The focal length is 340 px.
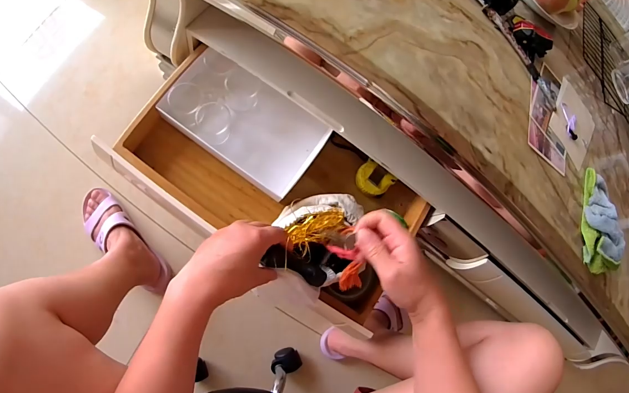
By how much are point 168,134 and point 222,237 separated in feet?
0.995

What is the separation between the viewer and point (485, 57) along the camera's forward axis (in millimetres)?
354

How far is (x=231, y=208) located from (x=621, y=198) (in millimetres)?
669

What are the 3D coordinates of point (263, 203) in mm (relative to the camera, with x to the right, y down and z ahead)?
(-86, 12, 571)

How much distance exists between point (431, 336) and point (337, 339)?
13.97 inches

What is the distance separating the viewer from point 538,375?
0.317m

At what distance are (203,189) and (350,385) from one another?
0.521 metres

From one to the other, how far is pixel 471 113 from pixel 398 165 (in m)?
0.227

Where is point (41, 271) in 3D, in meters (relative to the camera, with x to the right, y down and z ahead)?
(-0.618, 0.166, 0.578)

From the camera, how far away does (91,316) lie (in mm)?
354

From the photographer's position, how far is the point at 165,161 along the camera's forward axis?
550 millimetres

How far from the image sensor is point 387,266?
345 millimetres

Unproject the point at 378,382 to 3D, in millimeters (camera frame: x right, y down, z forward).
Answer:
(145, 412, 669)

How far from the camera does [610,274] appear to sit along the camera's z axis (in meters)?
0.361

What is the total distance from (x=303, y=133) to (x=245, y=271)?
1.127ft

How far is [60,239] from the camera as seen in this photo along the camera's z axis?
58.9cm

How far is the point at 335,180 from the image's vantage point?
0.611 meters

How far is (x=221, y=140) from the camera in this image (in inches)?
22.21
